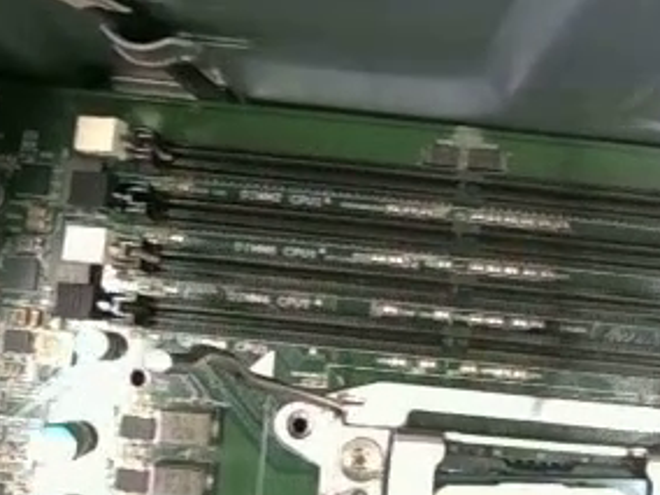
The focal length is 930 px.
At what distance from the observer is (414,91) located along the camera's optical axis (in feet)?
0.599

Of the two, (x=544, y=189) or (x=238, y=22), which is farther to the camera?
(x=544, y=189)

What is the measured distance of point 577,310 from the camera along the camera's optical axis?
0.593 ft

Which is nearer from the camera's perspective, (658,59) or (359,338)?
(658,59)

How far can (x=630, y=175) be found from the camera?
0.184 metres

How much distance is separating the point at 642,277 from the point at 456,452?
0.051 meters

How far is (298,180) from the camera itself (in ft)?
0.604

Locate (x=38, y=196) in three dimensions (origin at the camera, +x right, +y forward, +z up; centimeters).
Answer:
(-5.8, 18.6, 1.0)

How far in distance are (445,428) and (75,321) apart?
0.246 ft

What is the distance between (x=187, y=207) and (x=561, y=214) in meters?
0.074

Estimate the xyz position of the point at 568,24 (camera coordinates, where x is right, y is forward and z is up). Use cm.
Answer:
(3.5, 13.7, 3.3)

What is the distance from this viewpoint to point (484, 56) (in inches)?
6.38

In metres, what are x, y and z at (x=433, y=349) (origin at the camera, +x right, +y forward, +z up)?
(0.020, 0.180, -0.020)

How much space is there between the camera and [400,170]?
0.184m

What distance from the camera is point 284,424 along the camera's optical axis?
179 mm

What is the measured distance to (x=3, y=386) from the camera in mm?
181

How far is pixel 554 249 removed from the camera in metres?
0.182

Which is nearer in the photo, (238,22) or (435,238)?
(238,22)

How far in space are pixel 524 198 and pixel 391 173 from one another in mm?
27
